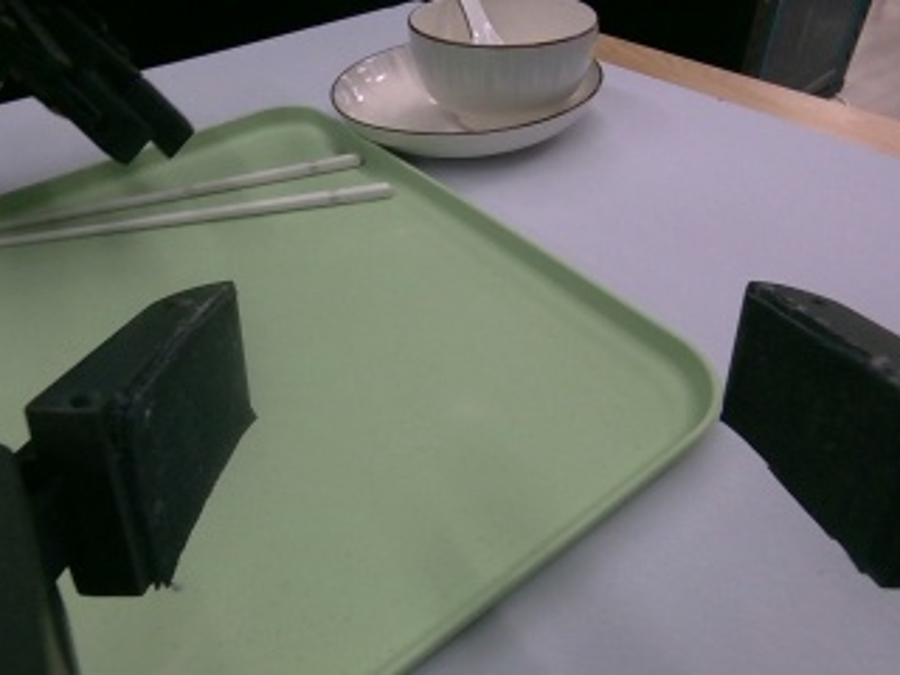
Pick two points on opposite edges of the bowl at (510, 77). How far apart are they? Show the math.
True size ≈ 10.7 cm
Edges: (414, 57), (592, 57)
Apparent size = 592 - 414 = 178 px
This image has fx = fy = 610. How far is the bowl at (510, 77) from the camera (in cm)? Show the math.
Depth = focal length × true size / apparent size = 610 × 10.7 / 178 = 36.7 cm
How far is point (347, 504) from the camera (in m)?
0.206
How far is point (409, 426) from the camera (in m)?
0.229
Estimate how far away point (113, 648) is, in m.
0.176
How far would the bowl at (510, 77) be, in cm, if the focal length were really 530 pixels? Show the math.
Depth = focal length × true size / apparent size = 530 × 10.7 / 178 = 31.9 cm
